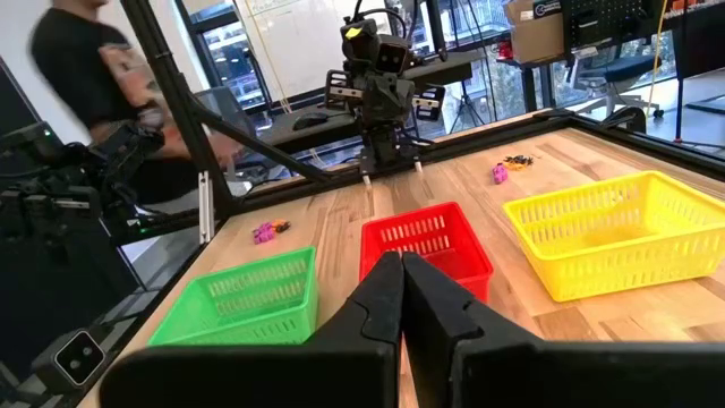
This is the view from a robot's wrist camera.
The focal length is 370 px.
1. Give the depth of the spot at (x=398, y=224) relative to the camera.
0.434 meters.
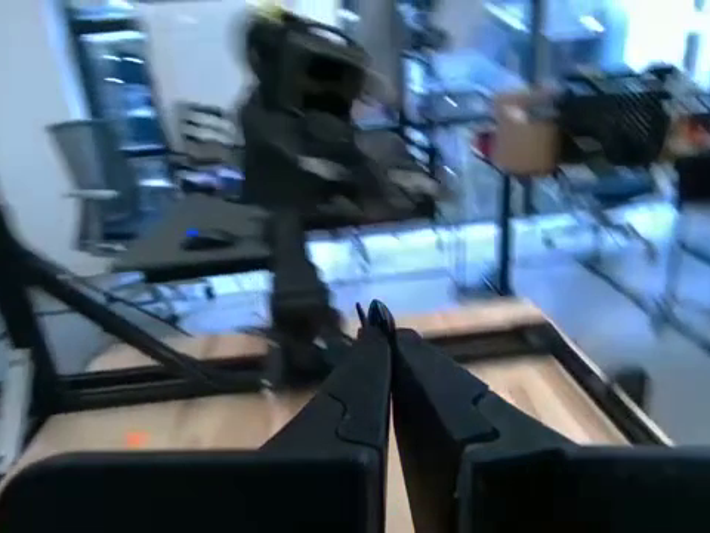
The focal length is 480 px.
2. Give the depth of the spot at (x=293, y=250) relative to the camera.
0.654 meters.
